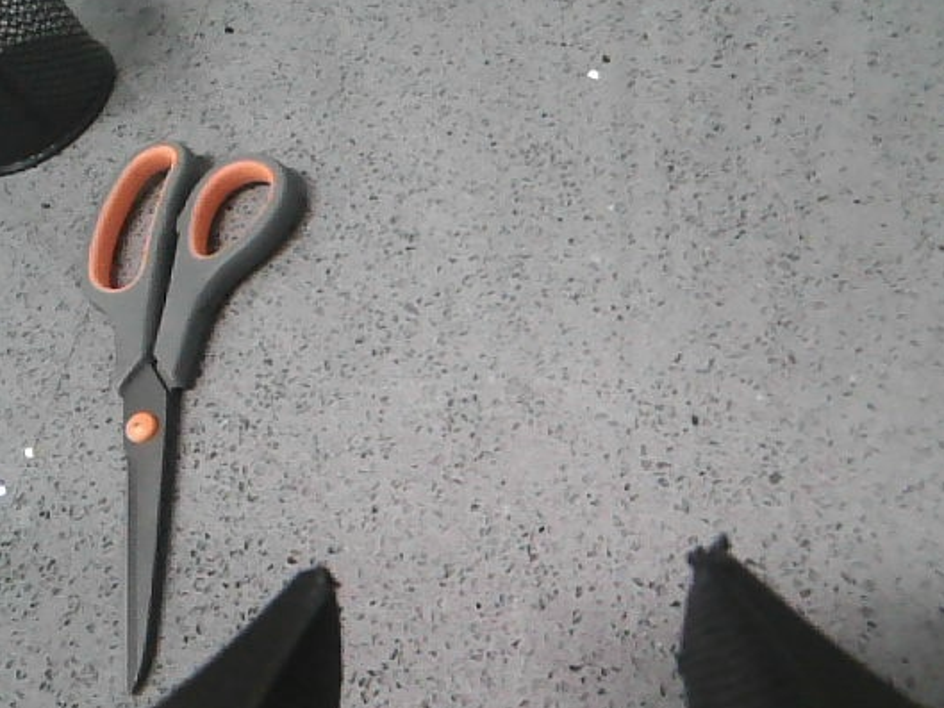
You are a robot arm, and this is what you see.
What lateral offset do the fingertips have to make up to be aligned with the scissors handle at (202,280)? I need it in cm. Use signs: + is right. -10.6
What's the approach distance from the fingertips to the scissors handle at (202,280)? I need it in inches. 7.8
